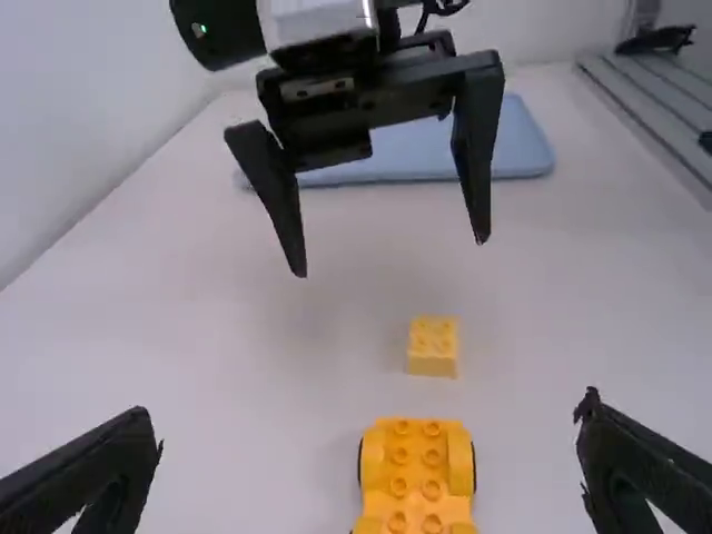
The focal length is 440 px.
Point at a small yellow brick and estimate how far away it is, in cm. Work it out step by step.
Pixel: (433, 347)
Endpoints: (431, 376), (434, 316)
Size in the image = √((434 − 431)² + (376 − 316)²) = 60 px
True size ≈ 4.1 cm
Depth = focal length × true size ÷ size in the image = 440 × 4.1 ÷ 60 = 30.1 cm
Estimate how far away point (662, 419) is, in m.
0.251
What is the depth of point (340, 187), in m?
0.514
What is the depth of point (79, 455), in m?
0.071
